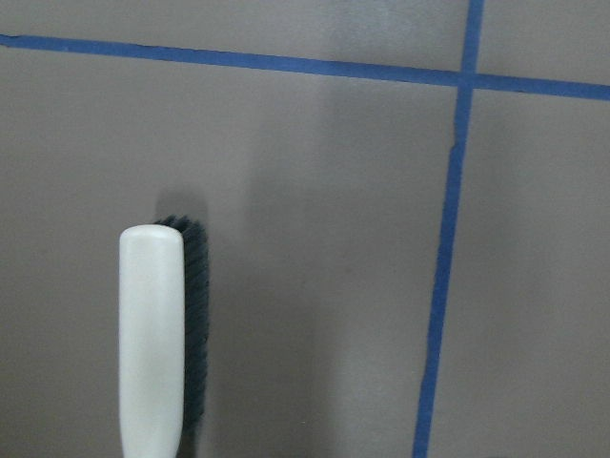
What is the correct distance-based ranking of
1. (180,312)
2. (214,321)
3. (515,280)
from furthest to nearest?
1. (214,321)
2. (515,280)
3. (180,312)

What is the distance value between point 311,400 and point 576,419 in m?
0.18

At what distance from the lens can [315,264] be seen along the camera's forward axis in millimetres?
308

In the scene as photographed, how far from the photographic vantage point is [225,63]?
312mm

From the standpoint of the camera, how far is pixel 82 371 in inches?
12.94

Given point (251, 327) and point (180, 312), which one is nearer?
point (180, 312)

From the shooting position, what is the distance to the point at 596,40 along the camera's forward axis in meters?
0.28

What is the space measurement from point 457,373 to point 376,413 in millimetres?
61

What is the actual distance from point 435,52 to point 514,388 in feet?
0.76

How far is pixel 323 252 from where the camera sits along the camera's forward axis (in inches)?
12.09

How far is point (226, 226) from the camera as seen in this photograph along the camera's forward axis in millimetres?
315

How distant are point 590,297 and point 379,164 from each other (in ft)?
0.53

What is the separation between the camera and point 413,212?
0.983 ft

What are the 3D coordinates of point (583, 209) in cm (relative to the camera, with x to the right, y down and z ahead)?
(18.2, -1.2, 28.8)

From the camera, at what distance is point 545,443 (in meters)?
0.29

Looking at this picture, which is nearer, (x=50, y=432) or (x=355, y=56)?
(x=355, y=56)

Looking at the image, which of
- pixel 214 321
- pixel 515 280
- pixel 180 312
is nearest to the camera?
pixel 180 312

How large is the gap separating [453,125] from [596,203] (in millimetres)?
105

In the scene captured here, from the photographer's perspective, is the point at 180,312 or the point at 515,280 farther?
the point at 515,280

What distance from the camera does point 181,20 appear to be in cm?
31.5

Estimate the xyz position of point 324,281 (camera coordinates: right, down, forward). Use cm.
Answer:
(1.3, 3.7, 30.7)

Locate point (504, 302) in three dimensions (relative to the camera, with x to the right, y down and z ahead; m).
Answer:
(0.132, 0.050, 0.294)

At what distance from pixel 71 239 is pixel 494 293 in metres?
0.30
